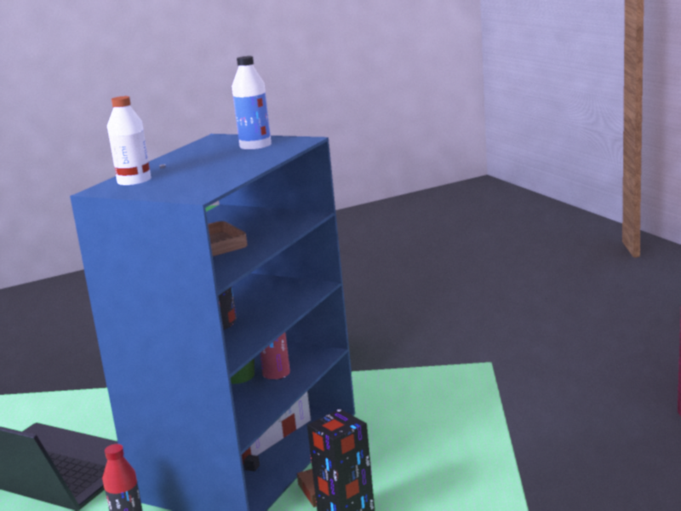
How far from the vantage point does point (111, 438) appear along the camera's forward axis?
6.676ft

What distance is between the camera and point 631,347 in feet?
12.468

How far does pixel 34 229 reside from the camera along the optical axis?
5046 millimetres

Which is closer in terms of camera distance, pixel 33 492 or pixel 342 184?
pixel 33 492

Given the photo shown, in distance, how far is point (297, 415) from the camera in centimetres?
198.1

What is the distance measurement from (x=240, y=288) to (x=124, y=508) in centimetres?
49.2

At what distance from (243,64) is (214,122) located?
3.608m

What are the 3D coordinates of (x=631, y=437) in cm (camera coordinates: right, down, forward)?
(95.0, 59.4, 320.8)

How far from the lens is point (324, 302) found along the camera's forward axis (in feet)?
6.444

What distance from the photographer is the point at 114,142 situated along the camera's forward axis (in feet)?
5.329

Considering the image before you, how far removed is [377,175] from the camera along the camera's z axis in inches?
230.35

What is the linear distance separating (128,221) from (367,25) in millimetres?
4199

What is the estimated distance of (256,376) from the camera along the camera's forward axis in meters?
1.905

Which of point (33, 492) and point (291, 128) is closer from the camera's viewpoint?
point (33, 492)

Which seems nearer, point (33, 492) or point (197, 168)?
point (197, 168)

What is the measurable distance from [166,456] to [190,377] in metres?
0.187

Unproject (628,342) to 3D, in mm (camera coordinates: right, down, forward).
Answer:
(1128, 342, 3843)

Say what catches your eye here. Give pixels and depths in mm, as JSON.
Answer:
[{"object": "cube", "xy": [251, 462], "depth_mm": 1850}, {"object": "bottle", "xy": [128, 143], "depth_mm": 1620}]
